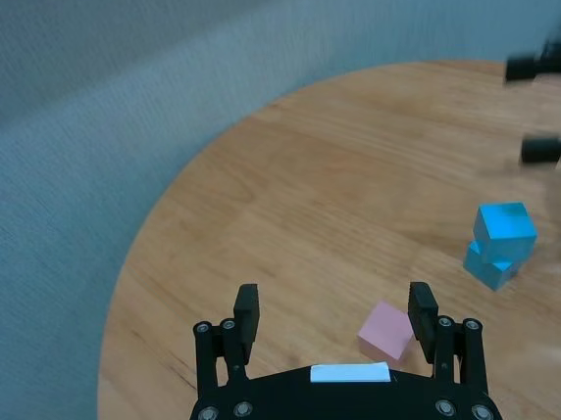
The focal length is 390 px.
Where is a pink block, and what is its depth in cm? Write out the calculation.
Position in the image: (385, 332)
Endpoints: (364, 323), (409, 346)
Size in the image = √((409 - 364)² + (346 - 323)²) = 51 px
Physical size ≈ 3.2 cm
Distance = focal length × physical size / size in the image = 390 × 3.2 / 51 = 24.5 cm
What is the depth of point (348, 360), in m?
0.273
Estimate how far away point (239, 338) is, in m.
0.136
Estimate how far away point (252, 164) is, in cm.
43.3
